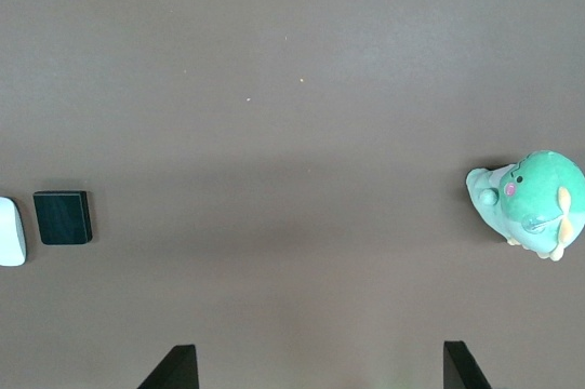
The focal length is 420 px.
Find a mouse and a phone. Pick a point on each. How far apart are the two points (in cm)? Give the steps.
Mouse: at (9, 232), depth ≈ 64.0 cm
Phone: at (63, 217), depth ≈ 63.4 cm
Offset in the image plane ≈ 9.1 cm
Depth offset = 64.0 − 63.4 = 0.6 cm
Distance = √(offset in the image plane² + depth offset²) = √(9.1² + 0.6²) = 9.1 cm
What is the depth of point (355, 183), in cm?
64.6
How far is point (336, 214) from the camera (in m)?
0.66
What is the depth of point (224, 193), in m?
0.65
